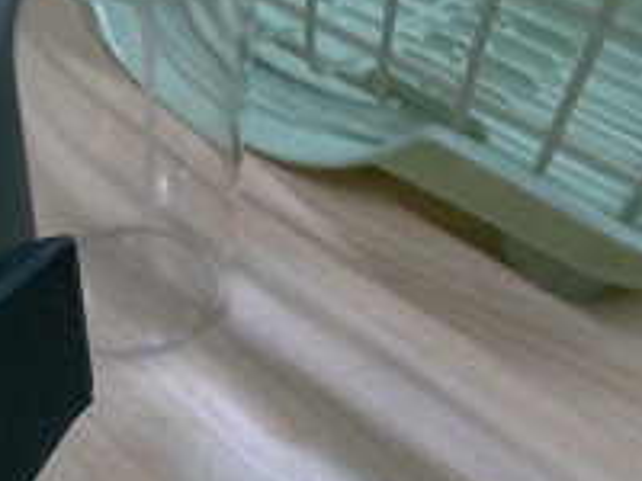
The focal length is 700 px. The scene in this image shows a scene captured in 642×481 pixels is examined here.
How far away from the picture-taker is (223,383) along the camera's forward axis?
206mm

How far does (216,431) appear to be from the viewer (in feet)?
0.640

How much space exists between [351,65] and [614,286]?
131mm

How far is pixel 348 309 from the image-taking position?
0.759 ft

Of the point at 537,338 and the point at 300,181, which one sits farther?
the point at 300,181

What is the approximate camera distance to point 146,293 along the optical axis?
198 mm

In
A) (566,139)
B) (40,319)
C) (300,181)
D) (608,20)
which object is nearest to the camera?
(40,319)

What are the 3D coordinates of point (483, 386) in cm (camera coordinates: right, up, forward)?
(5.1, -4.6, 21.9)

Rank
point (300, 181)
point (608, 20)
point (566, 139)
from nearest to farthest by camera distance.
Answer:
point (608, 20) → point (566, 139) → point (300, 181)

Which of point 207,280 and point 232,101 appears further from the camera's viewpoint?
point 207,280

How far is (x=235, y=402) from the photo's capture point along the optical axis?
0.202m

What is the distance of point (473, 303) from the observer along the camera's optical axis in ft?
0.796

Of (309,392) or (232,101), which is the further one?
(309,392)

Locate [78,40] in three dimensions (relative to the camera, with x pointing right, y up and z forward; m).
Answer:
(-0.048, 0.040, 0.141)

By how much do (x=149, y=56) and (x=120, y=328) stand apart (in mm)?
88

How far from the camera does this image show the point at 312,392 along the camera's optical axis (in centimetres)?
20.8

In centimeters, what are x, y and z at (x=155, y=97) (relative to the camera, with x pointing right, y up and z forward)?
(-3.7, 3.2, 15.6)

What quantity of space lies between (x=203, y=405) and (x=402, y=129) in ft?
0.436

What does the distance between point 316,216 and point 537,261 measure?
82 millimetres

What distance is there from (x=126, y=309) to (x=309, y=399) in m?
0.058

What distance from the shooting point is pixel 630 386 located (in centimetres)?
22.7

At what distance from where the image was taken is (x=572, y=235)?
0.714 feet

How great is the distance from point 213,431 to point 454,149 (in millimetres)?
111
